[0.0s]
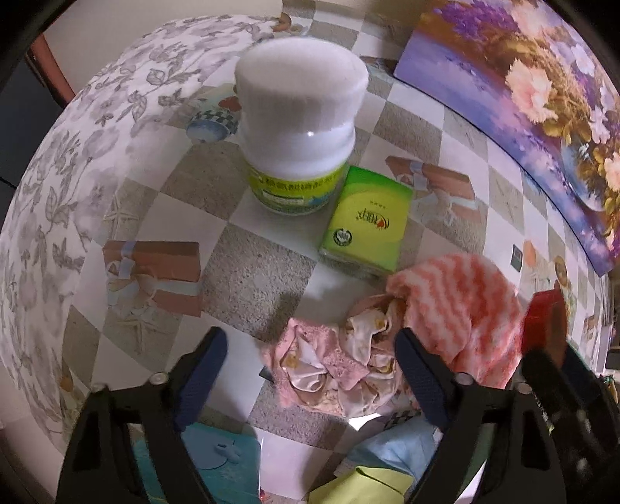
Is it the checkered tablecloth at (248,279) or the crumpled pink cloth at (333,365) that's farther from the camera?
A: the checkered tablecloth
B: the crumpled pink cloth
A
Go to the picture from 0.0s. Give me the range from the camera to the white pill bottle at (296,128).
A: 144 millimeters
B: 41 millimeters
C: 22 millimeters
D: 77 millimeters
D
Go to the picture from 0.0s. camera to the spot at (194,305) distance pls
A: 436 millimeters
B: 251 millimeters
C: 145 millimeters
C
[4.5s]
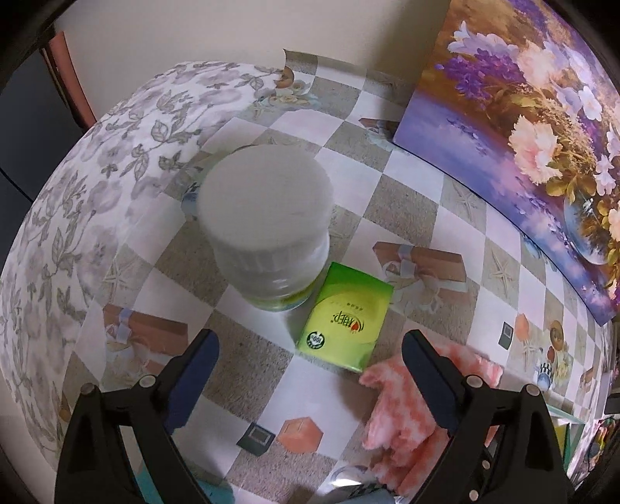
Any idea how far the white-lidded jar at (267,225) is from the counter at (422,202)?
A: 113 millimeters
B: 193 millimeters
B
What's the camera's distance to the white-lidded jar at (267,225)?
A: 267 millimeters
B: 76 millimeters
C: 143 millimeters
B
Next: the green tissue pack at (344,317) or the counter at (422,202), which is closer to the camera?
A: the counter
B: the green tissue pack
B
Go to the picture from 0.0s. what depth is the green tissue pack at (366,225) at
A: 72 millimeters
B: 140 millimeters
B
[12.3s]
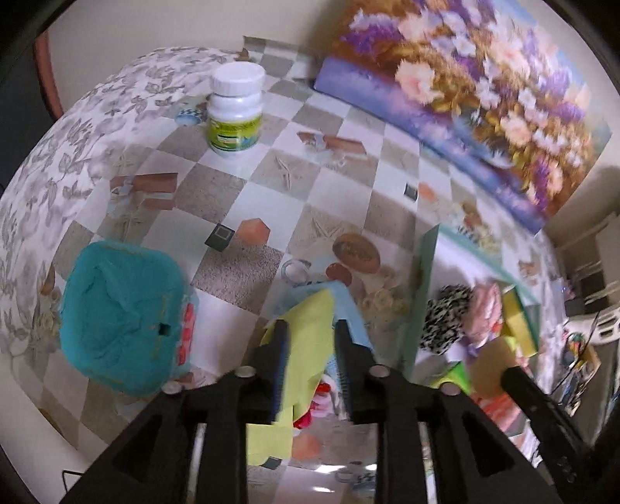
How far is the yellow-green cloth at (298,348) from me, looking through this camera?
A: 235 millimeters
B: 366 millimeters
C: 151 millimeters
C
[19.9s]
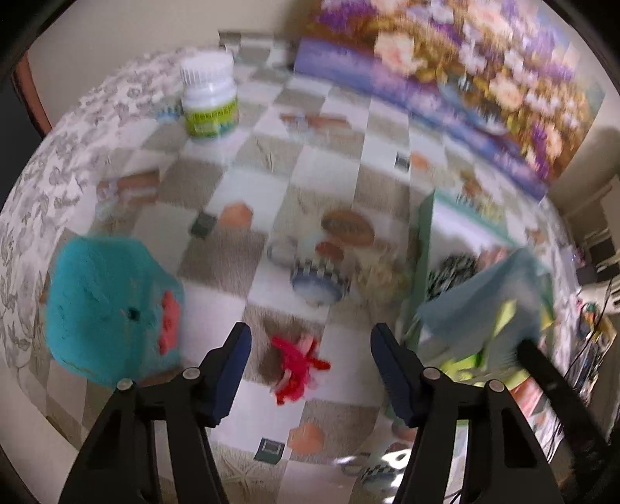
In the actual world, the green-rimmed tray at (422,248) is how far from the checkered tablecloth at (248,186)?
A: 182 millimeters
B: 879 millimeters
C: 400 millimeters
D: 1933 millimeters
A
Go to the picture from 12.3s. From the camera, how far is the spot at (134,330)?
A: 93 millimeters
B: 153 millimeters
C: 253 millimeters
A
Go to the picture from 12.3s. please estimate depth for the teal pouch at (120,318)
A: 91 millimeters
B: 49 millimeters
A
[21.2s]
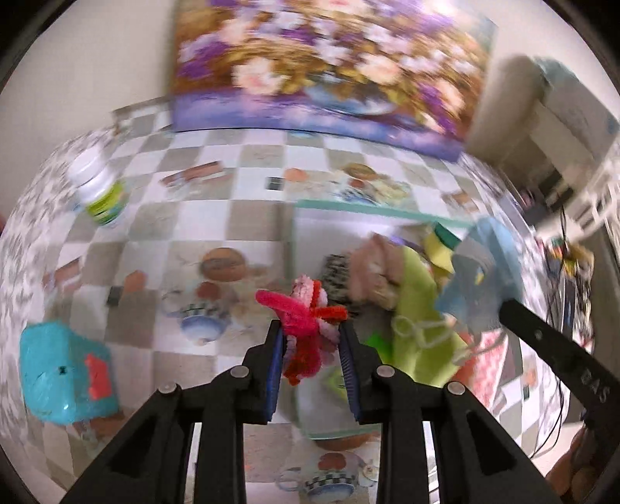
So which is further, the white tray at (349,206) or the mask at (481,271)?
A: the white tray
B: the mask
A
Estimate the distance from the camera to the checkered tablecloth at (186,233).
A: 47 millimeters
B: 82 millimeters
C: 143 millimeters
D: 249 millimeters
D
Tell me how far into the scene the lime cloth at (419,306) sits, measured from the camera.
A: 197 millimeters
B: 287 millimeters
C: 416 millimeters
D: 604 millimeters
A
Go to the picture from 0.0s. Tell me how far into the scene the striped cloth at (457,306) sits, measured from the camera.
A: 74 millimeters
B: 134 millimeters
B
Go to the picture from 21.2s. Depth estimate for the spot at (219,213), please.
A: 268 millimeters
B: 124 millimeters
A
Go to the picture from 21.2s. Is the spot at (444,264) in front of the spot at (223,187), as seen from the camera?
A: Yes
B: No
A
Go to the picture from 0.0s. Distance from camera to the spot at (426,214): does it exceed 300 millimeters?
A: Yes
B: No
B
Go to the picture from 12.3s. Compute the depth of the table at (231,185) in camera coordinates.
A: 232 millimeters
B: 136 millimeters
A
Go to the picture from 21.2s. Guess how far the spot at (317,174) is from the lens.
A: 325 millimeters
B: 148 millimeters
A
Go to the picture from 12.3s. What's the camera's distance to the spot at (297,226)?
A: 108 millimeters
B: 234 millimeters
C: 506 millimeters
B
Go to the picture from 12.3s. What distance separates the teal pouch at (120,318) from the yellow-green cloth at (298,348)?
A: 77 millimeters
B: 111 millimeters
B
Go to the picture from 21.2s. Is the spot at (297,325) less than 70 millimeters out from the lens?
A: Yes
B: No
B
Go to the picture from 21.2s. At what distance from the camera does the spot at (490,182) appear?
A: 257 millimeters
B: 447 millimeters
B
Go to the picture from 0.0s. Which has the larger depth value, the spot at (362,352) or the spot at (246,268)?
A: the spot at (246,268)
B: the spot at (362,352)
A
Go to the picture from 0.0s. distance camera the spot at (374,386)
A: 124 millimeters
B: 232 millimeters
A
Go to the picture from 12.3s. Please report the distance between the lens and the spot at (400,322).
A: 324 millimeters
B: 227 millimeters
B
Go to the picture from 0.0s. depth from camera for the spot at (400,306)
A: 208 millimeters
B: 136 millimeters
B
